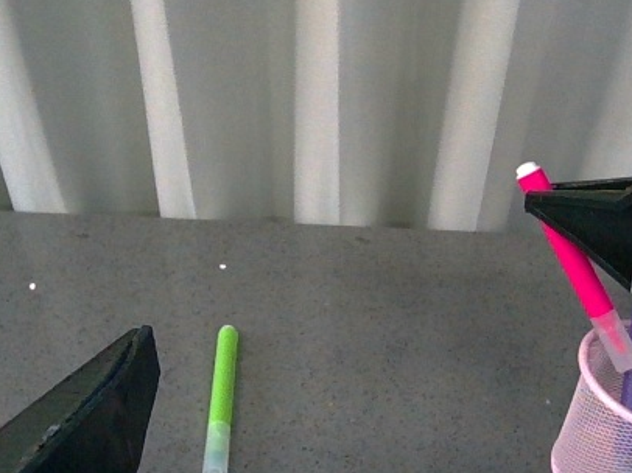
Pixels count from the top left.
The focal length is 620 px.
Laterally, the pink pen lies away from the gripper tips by 117mm right.
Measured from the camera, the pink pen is 321mm away.
